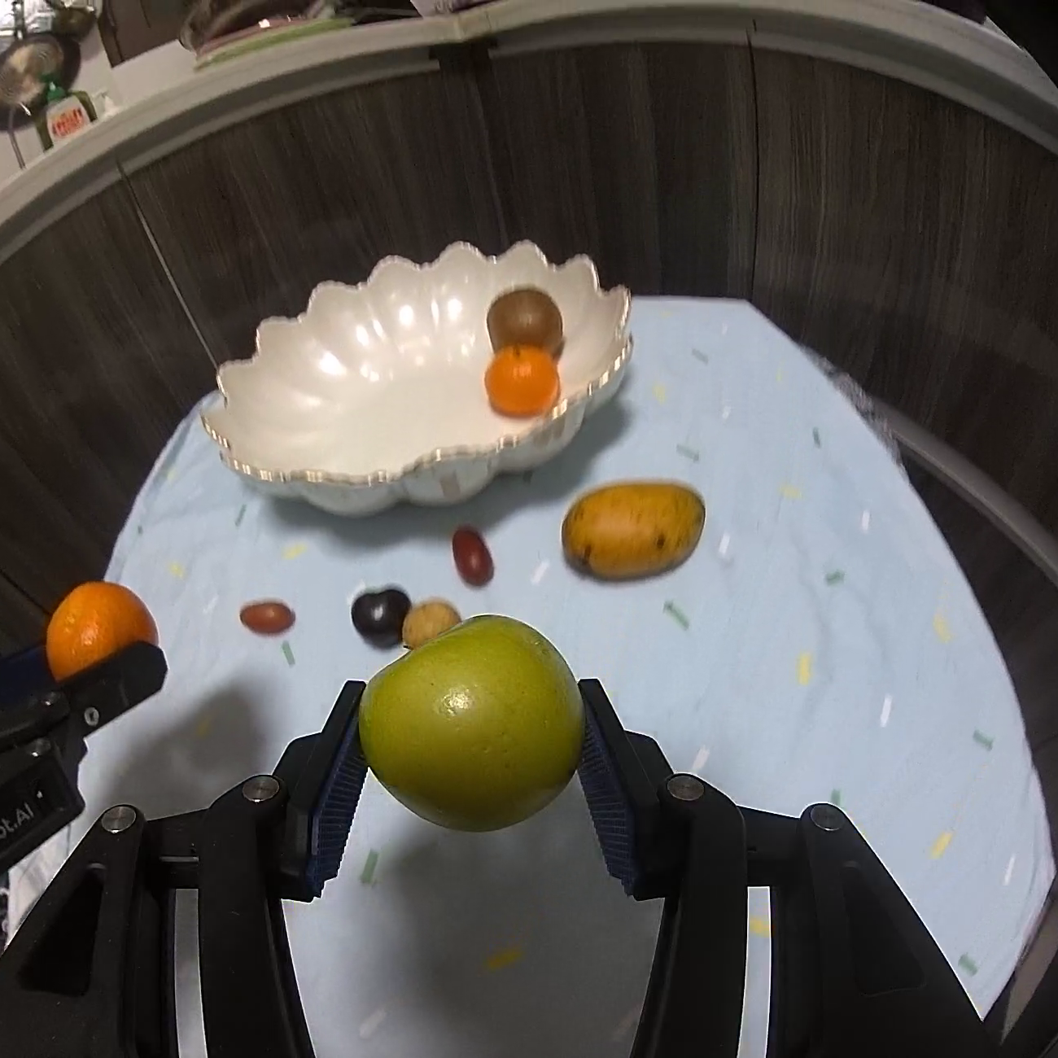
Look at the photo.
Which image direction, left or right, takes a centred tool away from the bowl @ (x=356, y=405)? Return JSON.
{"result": "right"}
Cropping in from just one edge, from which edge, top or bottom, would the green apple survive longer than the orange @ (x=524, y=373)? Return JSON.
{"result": "top"}
